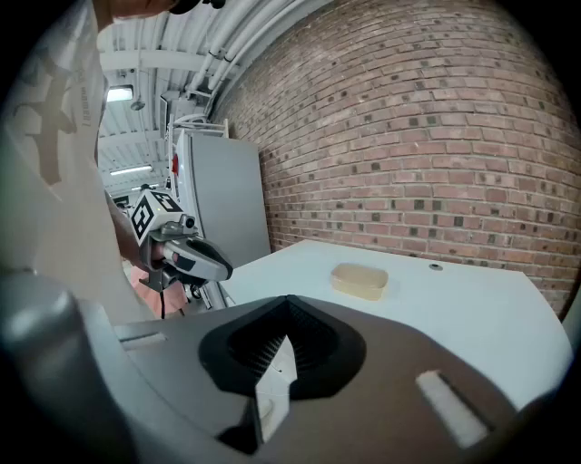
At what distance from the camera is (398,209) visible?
20.38 inches

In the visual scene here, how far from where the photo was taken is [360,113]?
1.635 feet

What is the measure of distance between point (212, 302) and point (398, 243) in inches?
54.61

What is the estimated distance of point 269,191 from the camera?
108.7 cm

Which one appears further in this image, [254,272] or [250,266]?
[250,266]

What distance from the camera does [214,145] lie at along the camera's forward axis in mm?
725

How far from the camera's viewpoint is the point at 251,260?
100.6 centimetres

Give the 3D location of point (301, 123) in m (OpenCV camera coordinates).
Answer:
(0.064, -0.658, 0.727)

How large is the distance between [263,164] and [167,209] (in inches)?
39.67

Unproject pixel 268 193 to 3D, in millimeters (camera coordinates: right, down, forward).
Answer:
(-191, -296, 1097)

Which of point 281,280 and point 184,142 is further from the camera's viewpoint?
point 184,142

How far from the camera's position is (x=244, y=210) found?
0.938 metres

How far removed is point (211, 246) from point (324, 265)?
461 millimetres

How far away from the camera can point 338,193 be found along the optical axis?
2.303 feet

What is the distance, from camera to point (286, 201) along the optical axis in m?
0.979

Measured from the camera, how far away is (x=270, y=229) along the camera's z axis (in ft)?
3.934

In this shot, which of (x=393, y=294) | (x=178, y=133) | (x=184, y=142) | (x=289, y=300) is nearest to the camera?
(x=289, y=300)

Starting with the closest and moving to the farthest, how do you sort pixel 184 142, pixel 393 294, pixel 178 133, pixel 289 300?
1. pixel 289 300
2. pixel 393 294
3. pixel 184 142
4. pixel 178 133

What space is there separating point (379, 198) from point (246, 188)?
83.3 cm

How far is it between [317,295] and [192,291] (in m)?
1.709

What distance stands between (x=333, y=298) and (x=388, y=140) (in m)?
0.669

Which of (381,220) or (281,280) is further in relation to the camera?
(381,220)

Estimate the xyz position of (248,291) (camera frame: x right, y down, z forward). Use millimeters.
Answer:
(-147, 211, 431)
